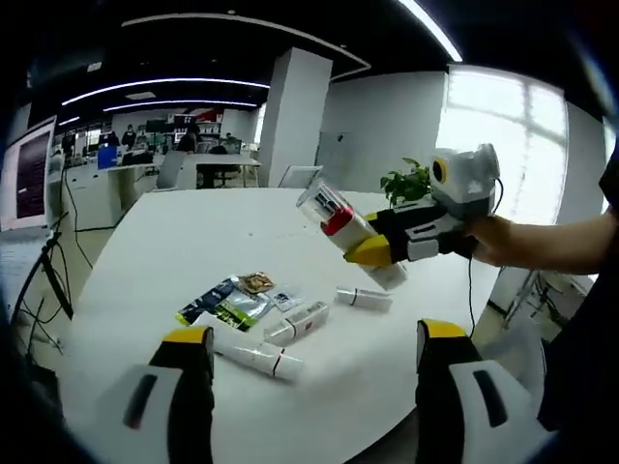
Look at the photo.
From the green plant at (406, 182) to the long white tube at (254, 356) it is 40.0 in.
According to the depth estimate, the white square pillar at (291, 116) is 103.4 in from the camera.
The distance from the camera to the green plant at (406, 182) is 37.9 in.
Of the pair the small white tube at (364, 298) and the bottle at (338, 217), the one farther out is the small white tube.
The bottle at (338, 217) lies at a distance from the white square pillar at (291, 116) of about 116.1 in.
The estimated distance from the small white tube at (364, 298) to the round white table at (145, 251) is 21.9 in.
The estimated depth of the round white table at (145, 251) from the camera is 15.9 in.
